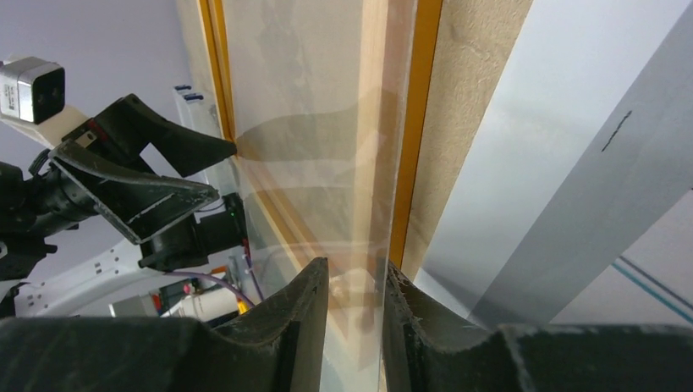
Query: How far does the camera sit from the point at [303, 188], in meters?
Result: I'd say 0.283 m.
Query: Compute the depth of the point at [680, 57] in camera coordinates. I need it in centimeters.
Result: About 6.5 cm from the camera.
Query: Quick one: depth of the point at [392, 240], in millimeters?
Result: About 168 mm.
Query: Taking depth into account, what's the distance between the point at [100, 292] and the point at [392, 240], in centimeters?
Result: The distance is about 53.9 cm.
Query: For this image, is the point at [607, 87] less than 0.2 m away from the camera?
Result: yes
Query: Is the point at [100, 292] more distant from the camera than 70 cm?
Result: no
